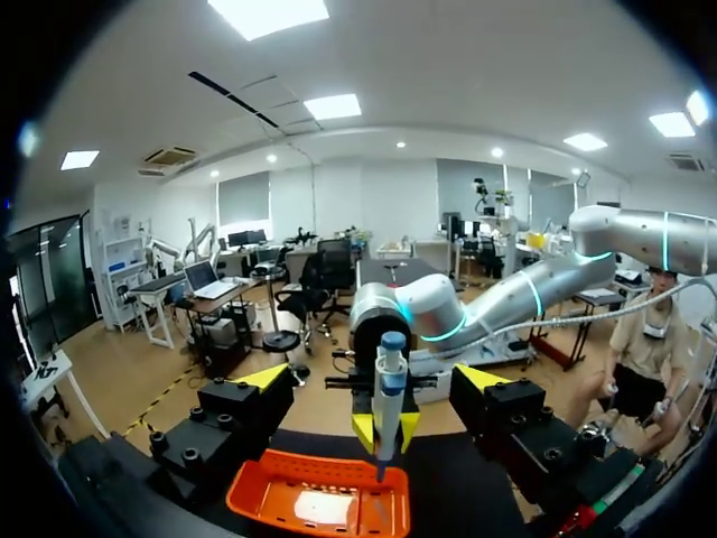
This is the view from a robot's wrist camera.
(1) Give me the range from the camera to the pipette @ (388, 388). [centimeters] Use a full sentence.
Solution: The depth of the pipette @ (388, 388) is 16.4 centimeters.
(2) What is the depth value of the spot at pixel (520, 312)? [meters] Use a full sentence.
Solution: Along the camera's viewing axis, the spot at pixel (520, 312) is 0.384 meters out.
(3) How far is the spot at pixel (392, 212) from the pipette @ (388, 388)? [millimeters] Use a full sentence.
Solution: The distance separating the spot at pixel (392, 212) and the pipette @ (388, 388) is roughly 4847 millimeters.
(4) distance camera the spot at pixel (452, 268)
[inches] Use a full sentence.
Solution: The spot at pixel (452, 268) lies at roughly 185.6 inches from the camera.
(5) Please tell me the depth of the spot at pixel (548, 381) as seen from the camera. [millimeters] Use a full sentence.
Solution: Relative to the camera, the spot at pixel (548, 381) sits at a depth of 1424 millimeters.
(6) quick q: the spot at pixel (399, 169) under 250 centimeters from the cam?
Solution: no
